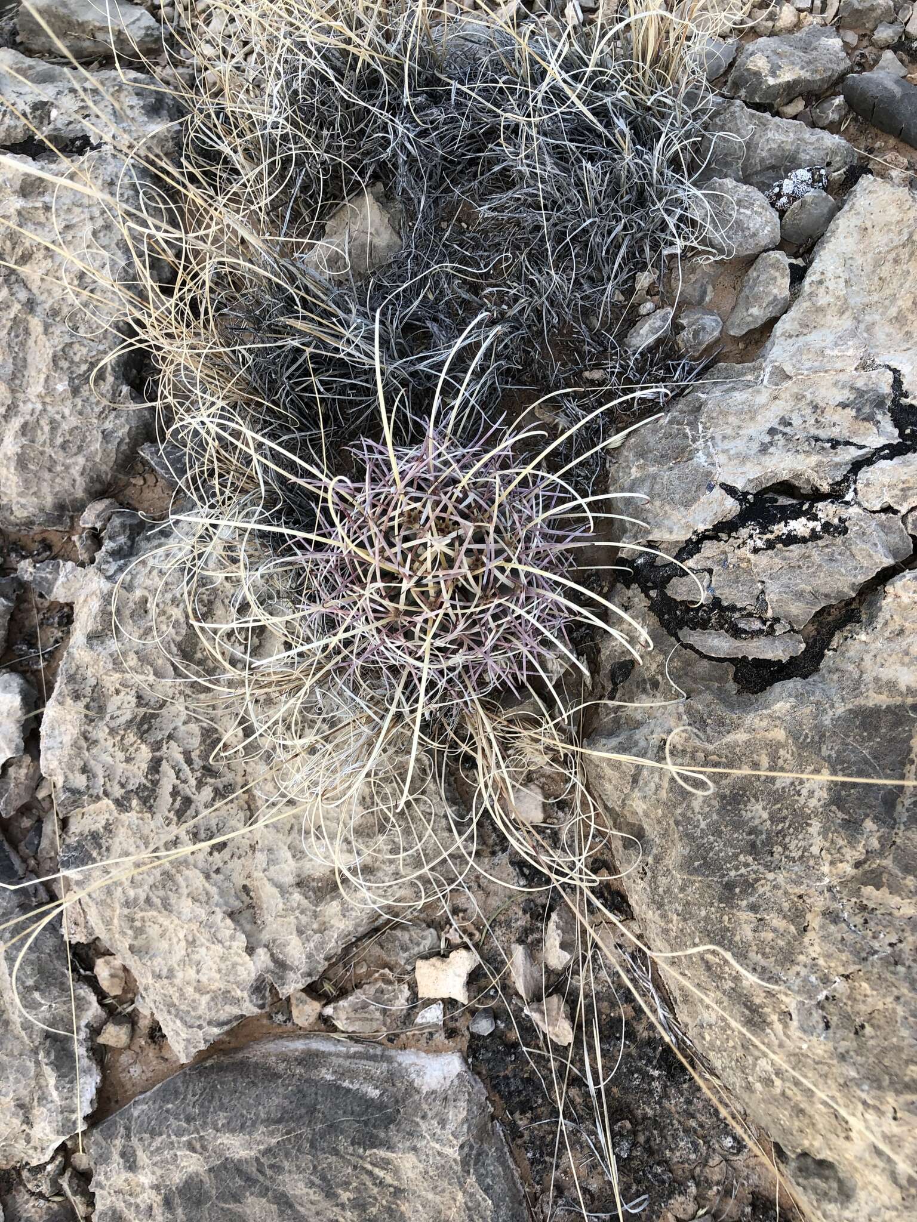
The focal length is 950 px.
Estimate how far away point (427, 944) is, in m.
0.416
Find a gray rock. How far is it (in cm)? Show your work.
Position in the image: (163, 793)
Opposite edges: (111, 518), (251, 1013)
Size in the image = √((251 − 111)² + (1013 − 518)²) = 514 px
Physical size ≈ 22.0 cm
Distance from the camera = focal length × physical size ÷ size in the image = 950 × 22.0 ÷ 514 = 40.7 cm
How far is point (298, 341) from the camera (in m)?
0.411
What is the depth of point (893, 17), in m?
0.437
